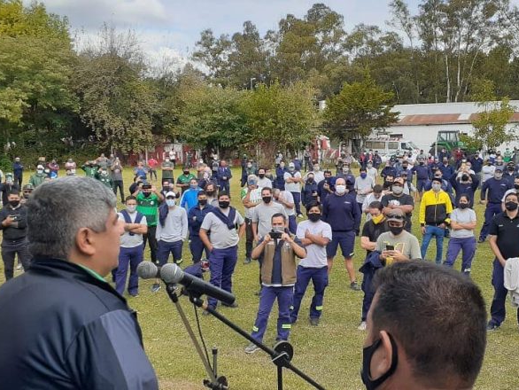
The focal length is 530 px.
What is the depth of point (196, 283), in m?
2.69
